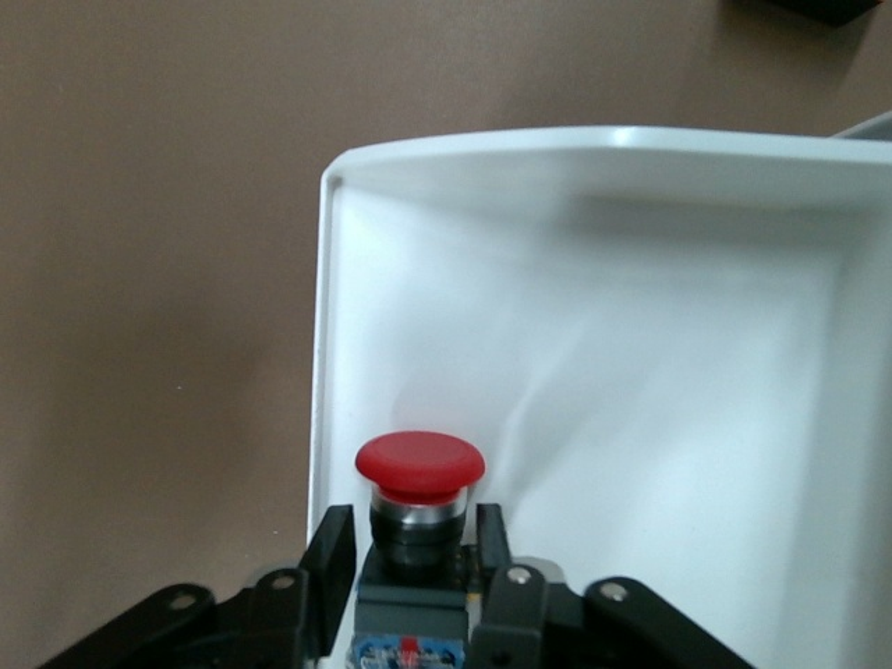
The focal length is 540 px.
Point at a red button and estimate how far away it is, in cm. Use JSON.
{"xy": [418, 467], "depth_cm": 14.5}
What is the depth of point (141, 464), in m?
0.343
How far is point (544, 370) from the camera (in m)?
0.174
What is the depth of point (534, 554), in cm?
17.4
